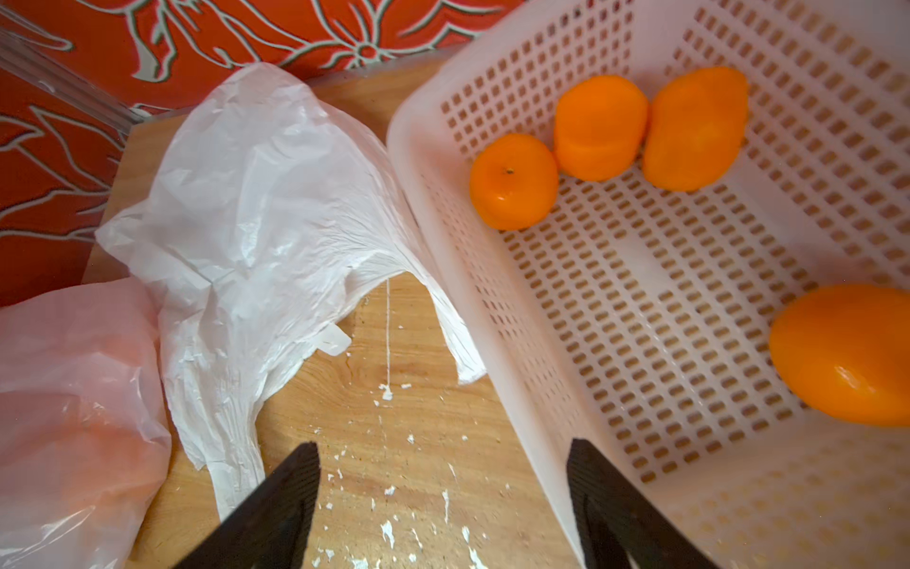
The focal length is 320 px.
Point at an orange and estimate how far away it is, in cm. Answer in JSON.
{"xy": [513, 170], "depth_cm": 25.8}
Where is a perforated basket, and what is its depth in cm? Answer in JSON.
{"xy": [621, 305], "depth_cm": 26.3}
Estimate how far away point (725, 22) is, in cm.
22.9
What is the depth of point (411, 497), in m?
0.279
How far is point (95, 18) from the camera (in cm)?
42.1
